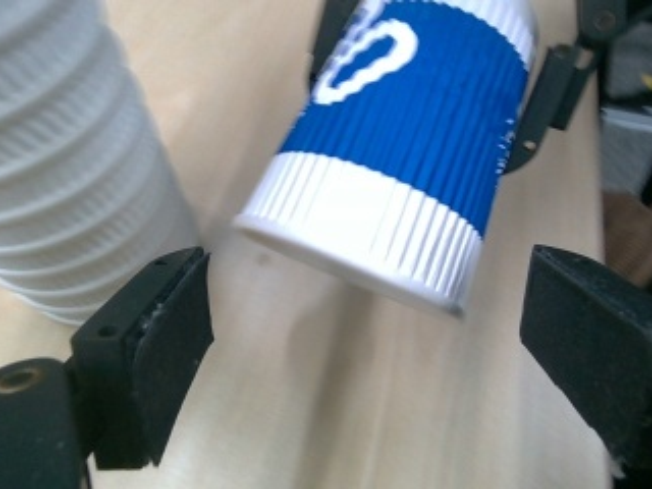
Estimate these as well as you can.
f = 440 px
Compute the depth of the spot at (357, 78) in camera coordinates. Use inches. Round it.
5
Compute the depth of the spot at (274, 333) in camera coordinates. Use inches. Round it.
7
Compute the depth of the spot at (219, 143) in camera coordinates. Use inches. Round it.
10
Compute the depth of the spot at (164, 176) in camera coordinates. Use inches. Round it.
7
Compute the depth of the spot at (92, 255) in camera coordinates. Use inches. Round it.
6
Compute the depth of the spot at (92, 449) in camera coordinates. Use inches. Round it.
3
